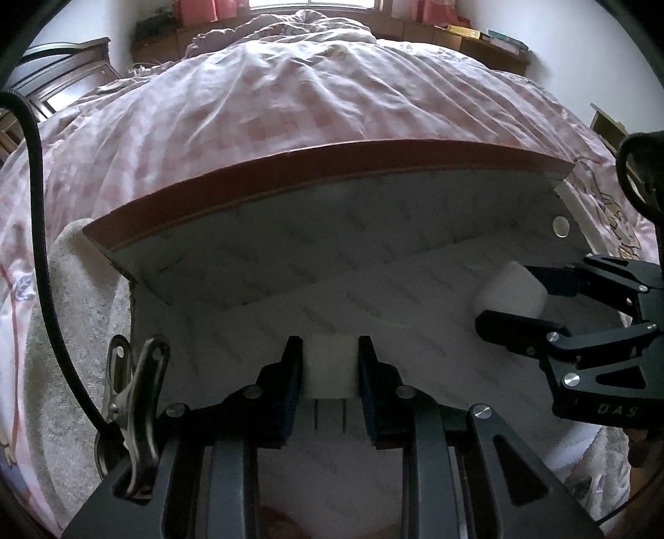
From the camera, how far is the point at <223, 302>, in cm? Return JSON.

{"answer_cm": 12.8}

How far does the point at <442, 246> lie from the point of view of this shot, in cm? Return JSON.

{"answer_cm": 16.6}

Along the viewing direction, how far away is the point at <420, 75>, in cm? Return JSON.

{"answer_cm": 29.3}

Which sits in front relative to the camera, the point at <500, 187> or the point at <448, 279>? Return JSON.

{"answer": "point at <500, 187>"}

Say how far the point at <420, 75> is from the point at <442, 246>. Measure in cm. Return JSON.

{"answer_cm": 33.5}

